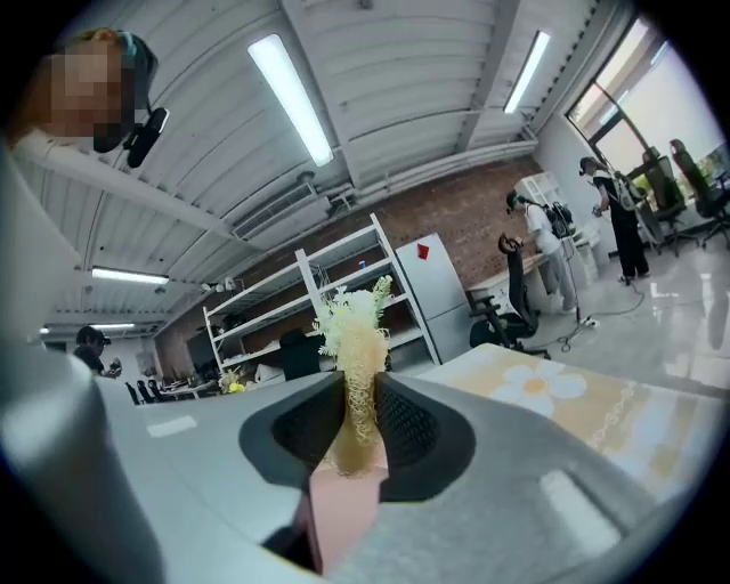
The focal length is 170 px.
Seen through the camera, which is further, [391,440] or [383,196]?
[383,196]

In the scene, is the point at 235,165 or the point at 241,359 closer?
the point at 235,165

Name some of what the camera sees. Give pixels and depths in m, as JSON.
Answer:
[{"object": "flower bouquet", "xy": [356, 337], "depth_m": 0.111}]

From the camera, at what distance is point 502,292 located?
5.396 ft

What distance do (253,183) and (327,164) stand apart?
94.7 cm

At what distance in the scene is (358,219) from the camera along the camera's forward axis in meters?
2.583

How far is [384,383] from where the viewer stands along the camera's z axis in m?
0.094

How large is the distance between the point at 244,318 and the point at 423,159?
12.663ft

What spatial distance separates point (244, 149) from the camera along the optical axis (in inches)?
49.03

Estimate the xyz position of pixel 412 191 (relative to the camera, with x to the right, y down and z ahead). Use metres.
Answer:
(0.825, -1.544, 2.493)

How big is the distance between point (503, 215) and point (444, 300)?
200.0 cm

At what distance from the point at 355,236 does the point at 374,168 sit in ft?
4.207

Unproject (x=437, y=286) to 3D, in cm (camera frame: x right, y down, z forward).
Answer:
(81.5, -0.4, 174.4)

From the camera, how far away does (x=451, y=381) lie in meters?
0.370

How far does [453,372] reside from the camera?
1.332ft

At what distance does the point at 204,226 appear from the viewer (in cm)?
165.5

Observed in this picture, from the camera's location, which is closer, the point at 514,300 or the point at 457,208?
the point at 514,300

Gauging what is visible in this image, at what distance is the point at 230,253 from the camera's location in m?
2.538
